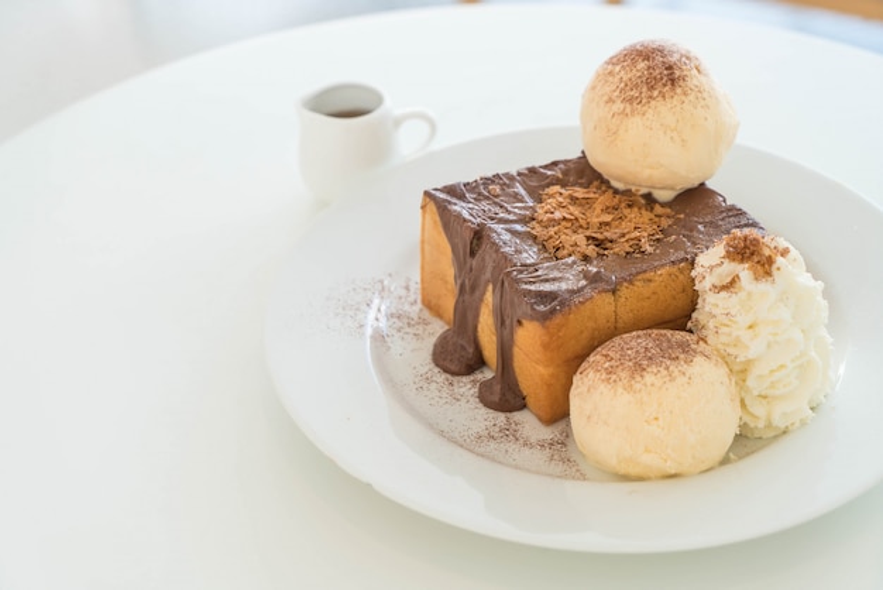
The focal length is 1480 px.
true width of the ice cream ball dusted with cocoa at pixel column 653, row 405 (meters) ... 0.060
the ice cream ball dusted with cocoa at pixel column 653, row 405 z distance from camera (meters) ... 0.522
